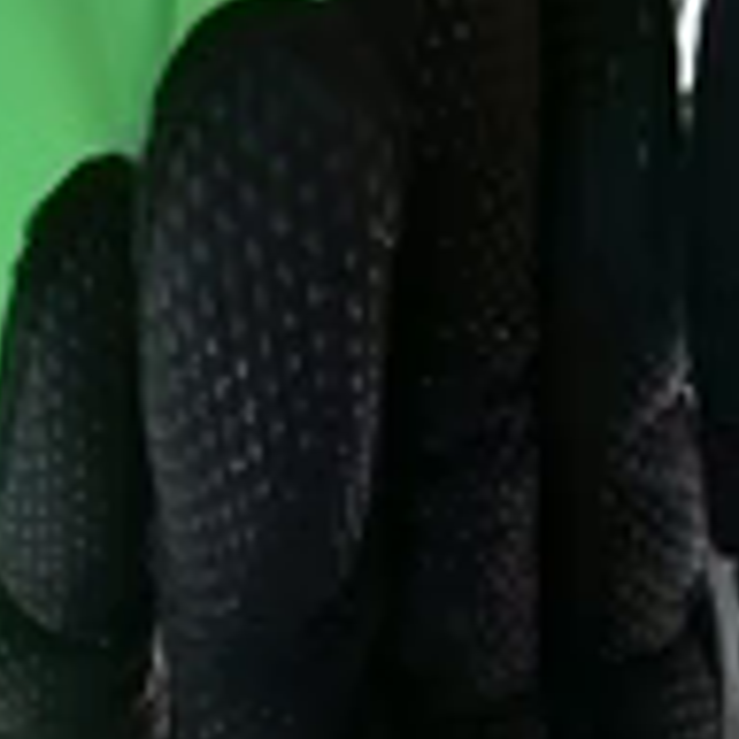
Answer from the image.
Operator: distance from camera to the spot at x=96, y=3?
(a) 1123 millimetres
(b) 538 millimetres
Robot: a
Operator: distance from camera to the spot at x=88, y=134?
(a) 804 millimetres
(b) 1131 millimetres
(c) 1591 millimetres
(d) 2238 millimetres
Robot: b
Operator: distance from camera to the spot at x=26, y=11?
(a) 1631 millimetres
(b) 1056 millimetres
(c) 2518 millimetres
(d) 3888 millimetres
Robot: b
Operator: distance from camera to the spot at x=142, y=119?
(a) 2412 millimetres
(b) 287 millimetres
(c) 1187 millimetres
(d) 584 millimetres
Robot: c
